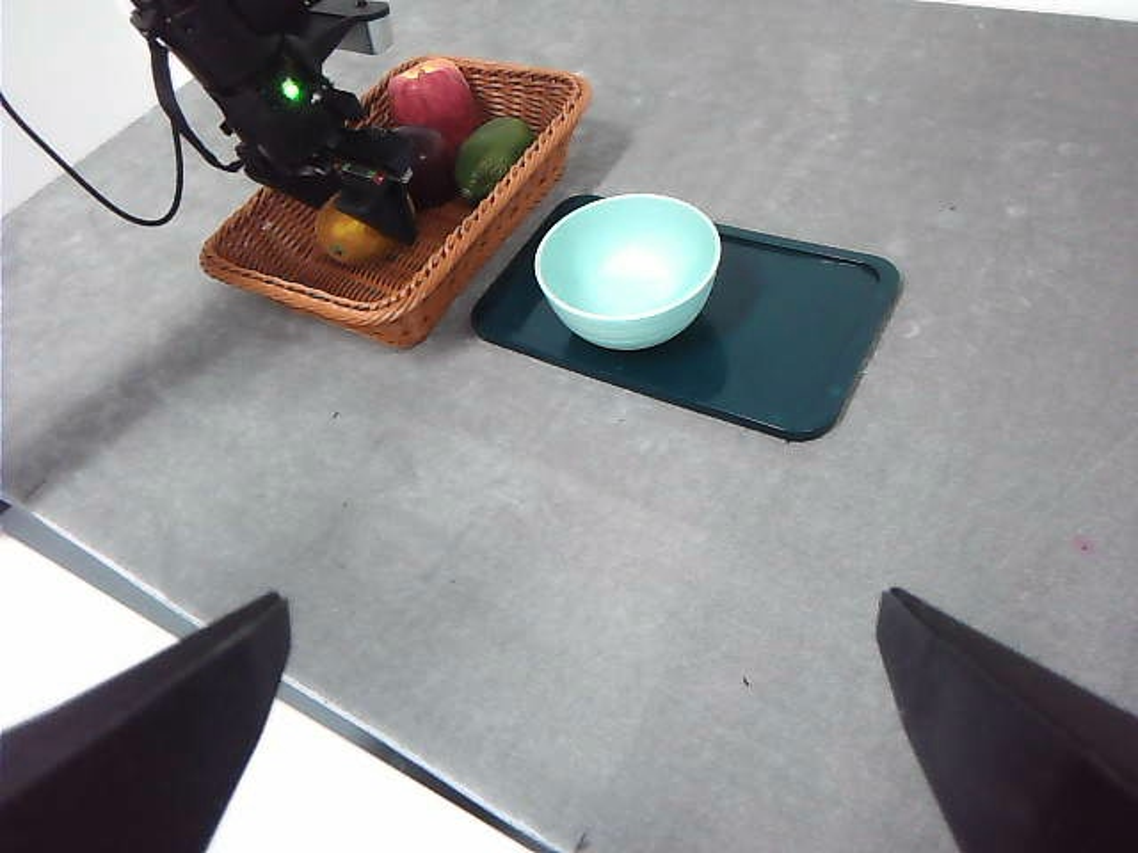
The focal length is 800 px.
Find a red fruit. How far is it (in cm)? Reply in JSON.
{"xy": [429, 96], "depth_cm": 64.7}
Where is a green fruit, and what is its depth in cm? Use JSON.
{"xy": [495, 146], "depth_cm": 61.7}
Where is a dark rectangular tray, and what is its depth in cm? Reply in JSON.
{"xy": [772, 356], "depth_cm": 51.9}
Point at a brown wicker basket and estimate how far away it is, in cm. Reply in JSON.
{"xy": [262, 249], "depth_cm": 61.8}
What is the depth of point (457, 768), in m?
0.393
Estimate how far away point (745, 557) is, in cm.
43.8
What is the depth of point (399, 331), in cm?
55.4
